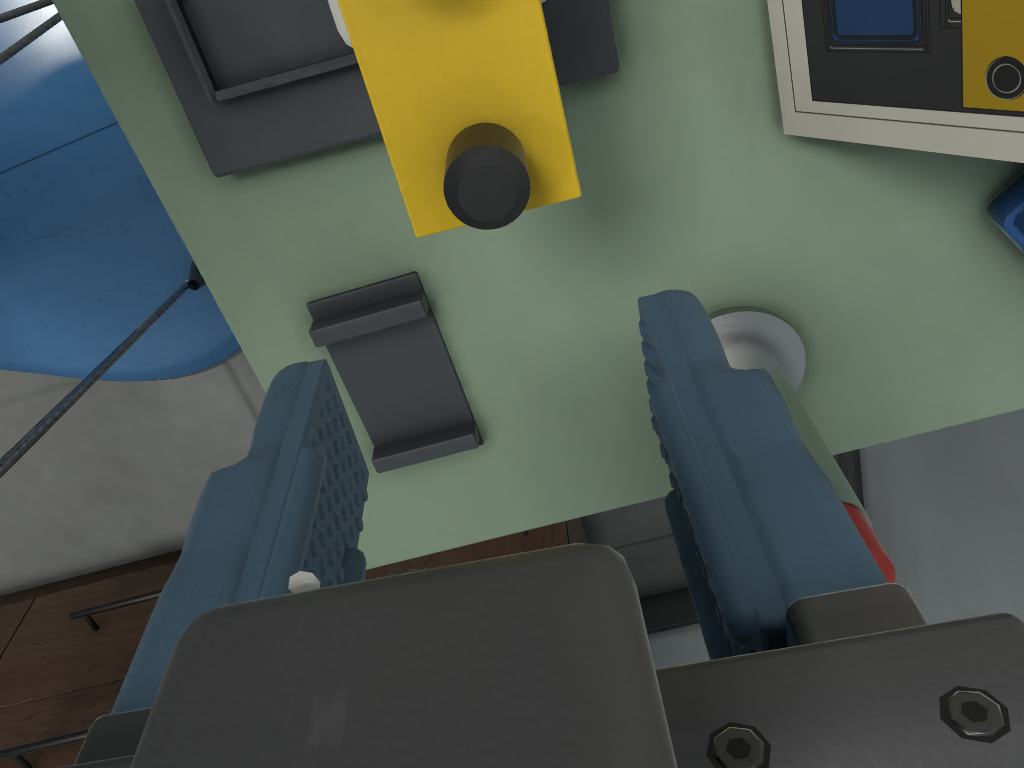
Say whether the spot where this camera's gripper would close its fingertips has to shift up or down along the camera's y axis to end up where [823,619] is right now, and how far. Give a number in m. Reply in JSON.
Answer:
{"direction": "down", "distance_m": 0.022}

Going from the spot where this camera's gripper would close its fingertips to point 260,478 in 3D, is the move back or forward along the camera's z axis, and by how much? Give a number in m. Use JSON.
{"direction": "back", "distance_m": 0.035}

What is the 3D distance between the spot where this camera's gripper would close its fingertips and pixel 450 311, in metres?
0.193

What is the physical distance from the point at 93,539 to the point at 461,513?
4.197 feet

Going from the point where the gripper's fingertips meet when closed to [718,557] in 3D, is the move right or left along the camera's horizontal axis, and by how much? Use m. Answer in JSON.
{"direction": "right", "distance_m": 0.027}

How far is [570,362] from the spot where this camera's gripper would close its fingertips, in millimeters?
207

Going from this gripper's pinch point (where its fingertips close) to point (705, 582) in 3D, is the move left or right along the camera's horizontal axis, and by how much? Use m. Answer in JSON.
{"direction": "right", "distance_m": 0.031}

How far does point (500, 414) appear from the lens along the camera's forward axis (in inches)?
14.80

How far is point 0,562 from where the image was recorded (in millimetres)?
1475

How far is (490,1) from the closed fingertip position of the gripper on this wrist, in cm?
8.0

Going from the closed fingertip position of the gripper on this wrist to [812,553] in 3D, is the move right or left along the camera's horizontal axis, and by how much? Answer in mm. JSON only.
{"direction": "right", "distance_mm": 36}

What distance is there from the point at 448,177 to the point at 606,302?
18.5 cm

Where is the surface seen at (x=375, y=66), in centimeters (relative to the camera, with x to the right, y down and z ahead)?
(-2.9, -6.7, 17.6)

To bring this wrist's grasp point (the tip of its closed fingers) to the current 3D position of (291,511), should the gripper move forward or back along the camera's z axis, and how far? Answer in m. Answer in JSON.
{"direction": "back", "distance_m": 0.041}

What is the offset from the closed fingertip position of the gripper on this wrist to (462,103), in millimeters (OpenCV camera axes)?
(-8, -62, 23)

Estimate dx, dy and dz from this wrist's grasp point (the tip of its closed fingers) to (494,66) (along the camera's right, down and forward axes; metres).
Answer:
(-0.001, -0.068, 0.019)

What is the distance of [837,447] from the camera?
0.393 m

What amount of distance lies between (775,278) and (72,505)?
54.64 inches

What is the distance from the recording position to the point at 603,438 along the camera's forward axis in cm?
38.5

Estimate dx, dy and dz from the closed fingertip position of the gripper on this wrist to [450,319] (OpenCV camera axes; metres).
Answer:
(-0.023, -0.028, 0.191)
